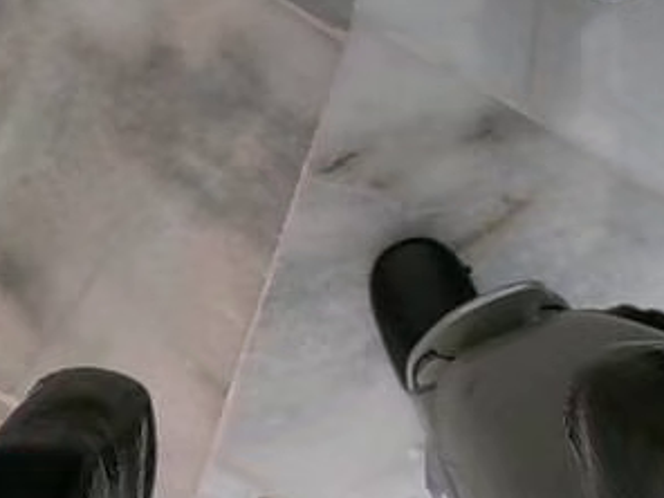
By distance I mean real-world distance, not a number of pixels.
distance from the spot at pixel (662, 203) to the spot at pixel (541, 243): 0.08 meters.
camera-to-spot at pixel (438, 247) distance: 0.61 meters.
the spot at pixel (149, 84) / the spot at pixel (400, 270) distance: 0.21 meters.
